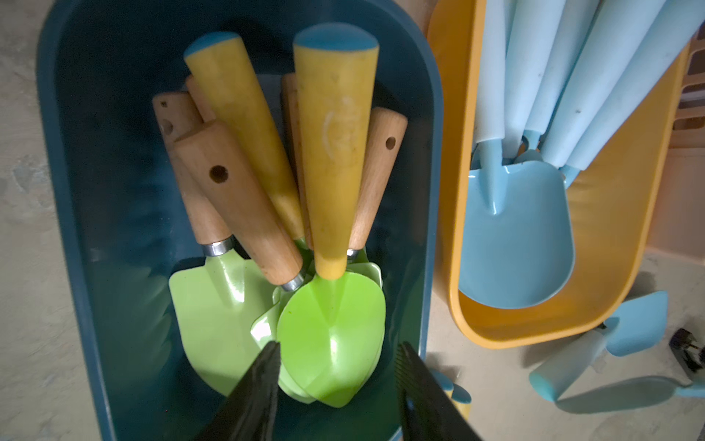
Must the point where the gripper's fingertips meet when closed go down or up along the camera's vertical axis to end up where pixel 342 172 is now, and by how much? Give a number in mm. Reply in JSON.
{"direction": "up", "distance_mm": 64}

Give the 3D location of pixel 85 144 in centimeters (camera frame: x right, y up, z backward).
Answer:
(-10.3, 2.6, -9.9)

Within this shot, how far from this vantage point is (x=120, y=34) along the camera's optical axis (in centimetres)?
10.3

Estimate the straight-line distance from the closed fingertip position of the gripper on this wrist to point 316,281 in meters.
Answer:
0.050

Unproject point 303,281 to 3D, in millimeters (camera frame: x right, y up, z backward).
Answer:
(-22, -36, -142)

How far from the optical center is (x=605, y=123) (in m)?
0.161

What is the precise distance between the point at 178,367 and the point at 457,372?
24.4 cm

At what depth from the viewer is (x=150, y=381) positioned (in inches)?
5.38

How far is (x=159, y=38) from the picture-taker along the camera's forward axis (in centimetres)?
11.7

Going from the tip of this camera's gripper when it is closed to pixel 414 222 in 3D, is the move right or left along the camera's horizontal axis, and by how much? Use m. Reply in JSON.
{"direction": "right", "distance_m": 0.041}

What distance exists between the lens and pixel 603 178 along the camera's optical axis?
0.195 m

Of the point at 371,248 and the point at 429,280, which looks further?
the point at 371,248

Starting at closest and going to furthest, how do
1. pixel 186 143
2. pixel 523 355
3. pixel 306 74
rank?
1. pixel 306 74
2. pixel 186 143
3. pixel 523 355

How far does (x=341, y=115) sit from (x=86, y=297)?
4.77 inches

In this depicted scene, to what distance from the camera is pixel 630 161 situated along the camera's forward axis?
0.598 feet

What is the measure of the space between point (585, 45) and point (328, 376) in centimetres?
25.4

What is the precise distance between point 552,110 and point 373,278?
165mm

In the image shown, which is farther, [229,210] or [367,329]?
[367,329]

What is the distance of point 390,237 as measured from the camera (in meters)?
0.166

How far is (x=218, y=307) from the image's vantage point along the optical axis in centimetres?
16.4

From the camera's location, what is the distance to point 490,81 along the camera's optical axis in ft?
0.498

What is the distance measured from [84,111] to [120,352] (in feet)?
0.331

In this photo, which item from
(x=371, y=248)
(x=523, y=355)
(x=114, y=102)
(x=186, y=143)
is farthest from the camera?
(x=523, y=355)

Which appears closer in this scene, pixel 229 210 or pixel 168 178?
pixel 229 210

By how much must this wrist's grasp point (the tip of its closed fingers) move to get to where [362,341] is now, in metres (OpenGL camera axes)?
(0.013, -0.027, -0.066)

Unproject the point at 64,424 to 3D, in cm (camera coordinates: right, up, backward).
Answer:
(-18.7, -13.3, -16.6)

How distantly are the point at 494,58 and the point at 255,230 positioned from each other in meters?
0.167
